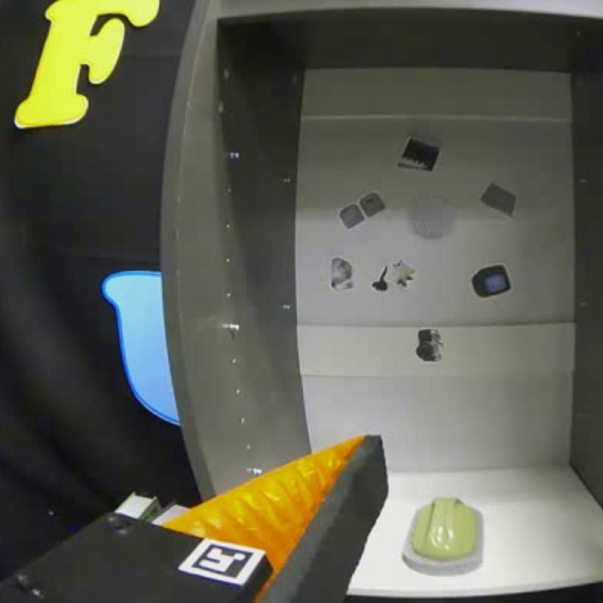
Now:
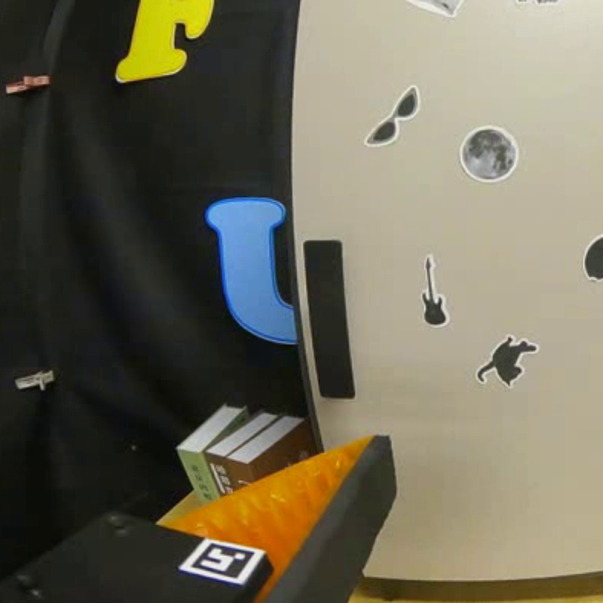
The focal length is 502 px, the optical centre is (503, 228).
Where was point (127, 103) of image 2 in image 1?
[25, 152]
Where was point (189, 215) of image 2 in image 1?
[86, 284]
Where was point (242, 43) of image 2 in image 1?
[147, 89]
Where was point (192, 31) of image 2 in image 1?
[96, 75]
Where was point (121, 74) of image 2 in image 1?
[21, 118]
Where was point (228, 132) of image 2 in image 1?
[126, 191]
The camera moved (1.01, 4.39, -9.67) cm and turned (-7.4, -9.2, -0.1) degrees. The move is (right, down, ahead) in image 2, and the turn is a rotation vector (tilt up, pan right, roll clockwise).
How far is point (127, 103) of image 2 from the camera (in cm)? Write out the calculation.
Match in image 1: (25, 152)
Lens distortion: too large to triangulate
Depth by eye ≈ 76.4 cm
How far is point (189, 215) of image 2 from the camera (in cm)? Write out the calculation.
Match in image 1: (86, 284)
Lens distortion: too large to triangulate
Depth by eye ≈ 81.3 cm
